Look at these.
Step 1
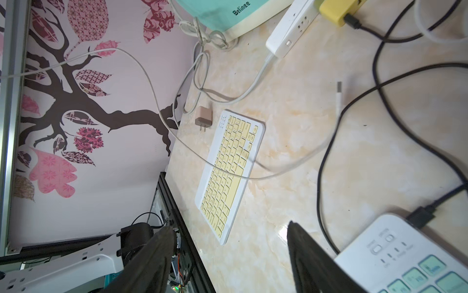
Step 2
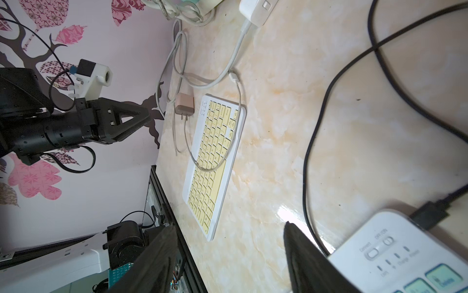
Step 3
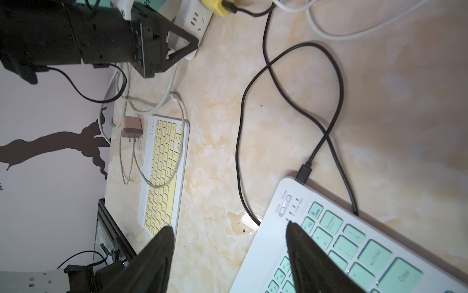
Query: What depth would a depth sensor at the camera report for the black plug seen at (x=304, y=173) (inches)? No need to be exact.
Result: Close to 7 inches.
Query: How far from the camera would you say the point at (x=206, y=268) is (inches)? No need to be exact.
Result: The depth is 10 inches.
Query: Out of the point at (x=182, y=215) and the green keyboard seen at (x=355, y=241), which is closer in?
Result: The green keyboard seen at (x=355, y=241), I think.
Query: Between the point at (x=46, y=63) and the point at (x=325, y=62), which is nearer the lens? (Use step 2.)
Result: Should be the point at (x=325, y=62).
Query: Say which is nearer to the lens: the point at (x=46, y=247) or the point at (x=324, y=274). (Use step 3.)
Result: It's the point at (x=324, y=274).
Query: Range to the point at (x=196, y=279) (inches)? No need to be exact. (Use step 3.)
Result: It's about 11 inches away.
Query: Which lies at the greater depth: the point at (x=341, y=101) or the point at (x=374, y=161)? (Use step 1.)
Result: That's the point at (x=341, y=101).
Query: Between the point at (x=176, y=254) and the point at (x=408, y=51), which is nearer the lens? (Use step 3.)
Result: The nearer one is the point at (x=408, y=51).
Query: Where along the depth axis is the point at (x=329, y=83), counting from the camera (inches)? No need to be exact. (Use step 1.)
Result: Roughly 9 inches from the viewpoint.
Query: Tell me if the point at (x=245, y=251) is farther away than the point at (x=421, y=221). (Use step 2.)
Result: yes
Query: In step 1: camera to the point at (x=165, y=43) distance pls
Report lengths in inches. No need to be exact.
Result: The camera is 23 inches from the point at (x=165, y=43).
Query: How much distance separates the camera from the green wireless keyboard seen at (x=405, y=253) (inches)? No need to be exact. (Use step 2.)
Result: 5 inches from the camera.
